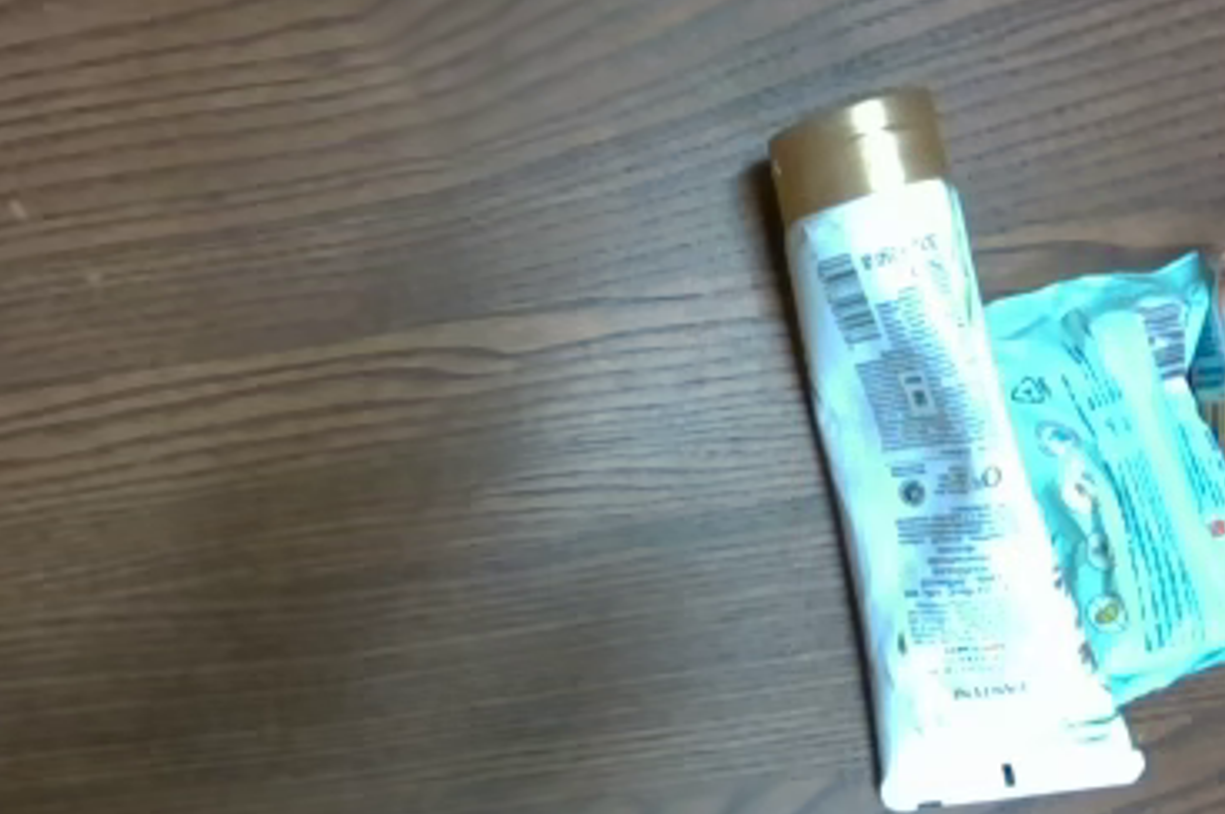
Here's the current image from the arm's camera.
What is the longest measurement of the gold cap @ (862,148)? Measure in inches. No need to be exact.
2 in
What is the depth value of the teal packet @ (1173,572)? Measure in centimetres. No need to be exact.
32 cm
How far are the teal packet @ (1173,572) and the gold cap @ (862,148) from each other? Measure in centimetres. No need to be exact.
15 cm
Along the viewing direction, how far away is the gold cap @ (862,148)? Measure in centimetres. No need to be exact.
29 cm
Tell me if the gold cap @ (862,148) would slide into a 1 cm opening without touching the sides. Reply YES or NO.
NO
